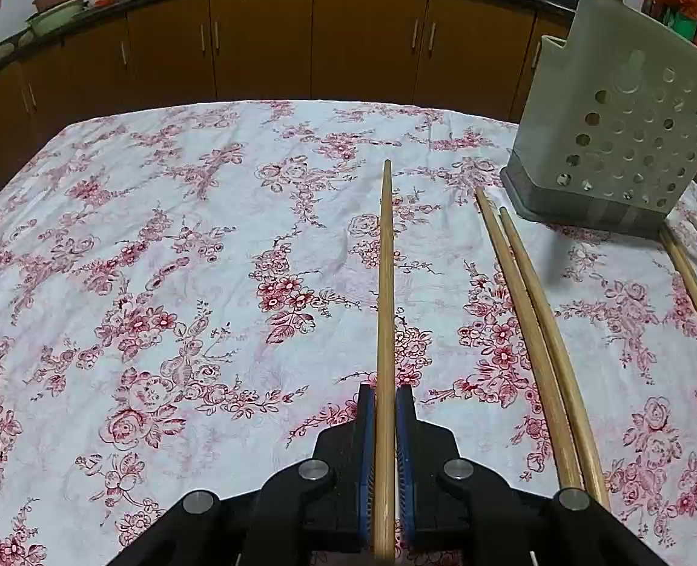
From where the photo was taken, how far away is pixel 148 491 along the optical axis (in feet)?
0.338

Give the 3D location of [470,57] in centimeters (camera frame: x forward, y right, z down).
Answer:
(111.3, 41.2, -81.6)

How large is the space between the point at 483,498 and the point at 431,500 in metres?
0.011

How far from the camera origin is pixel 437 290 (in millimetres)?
168

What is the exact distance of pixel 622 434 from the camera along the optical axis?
0.383 ft

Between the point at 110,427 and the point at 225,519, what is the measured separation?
0.086 m

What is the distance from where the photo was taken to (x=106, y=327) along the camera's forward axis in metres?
0.148

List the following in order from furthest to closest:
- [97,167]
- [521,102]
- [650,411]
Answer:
1. [521,102]
2. [97,167]
3. [650,411]

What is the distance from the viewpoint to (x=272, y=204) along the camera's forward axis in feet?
0.681

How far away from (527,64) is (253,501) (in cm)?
148.9

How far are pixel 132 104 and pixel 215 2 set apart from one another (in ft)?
1.909

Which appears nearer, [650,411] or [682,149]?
[650,411]

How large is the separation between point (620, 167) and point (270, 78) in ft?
4.437

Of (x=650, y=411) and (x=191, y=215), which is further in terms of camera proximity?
(x=191, y=215)

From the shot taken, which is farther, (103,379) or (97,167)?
(97,167)

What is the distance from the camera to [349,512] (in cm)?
6.5

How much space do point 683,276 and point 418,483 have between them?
25.1cm

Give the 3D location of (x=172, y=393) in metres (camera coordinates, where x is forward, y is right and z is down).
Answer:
(0.129, -0.069, 0.042)

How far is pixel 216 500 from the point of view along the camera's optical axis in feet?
0.215

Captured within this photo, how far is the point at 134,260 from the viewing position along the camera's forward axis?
0.579 feet

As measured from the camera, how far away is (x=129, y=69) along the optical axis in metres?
1.171

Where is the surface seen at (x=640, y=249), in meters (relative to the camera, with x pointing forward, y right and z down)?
(0.201, 0.201, -0.027)

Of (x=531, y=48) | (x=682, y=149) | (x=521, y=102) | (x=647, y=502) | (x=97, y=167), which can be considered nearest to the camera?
(x=647, y=502)
